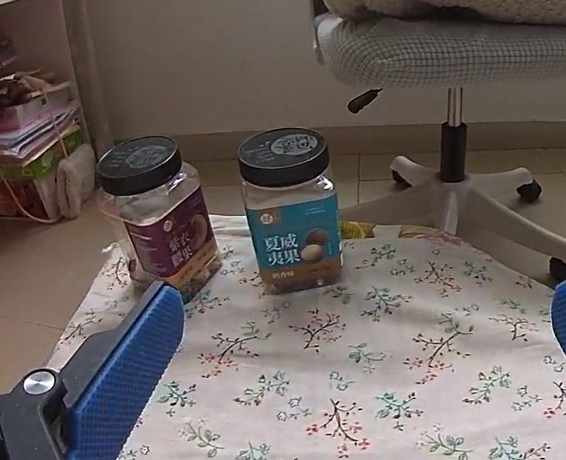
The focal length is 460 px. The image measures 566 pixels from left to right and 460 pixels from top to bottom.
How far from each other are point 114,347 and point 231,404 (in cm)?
33.6

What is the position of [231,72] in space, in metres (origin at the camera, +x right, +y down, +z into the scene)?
(-0.163, -0.461, 1.309)

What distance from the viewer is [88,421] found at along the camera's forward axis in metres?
0.078

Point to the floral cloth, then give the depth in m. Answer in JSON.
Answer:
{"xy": [348, 410], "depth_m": 0.383}

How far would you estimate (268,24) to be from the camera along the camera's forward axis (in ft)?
3.981

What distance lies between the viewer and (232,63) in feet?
4.241

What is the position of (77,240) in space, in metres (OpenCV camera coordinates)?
(-0.568, 0.047, 1.178)

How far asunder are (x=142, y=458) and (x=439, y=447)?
9.94 inches

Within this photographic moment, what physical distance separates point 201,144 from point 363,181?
0.547 m

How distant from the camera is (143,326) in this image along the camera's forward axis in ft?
0.340

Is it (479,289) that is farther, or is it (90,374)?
(479,289)

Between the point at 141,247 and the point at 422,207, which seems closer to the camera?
the point at 141,247

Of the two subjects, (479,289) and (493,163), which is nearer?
(479,289)

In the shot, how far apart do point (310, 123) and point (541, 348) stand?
1.095m

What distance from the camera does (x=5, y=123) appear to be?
107.0cm

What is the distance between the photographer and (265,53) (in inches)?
49.83

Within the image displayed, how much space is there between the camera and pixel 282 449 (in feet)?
1.172

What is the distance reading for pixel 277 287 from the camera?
1.704 ft
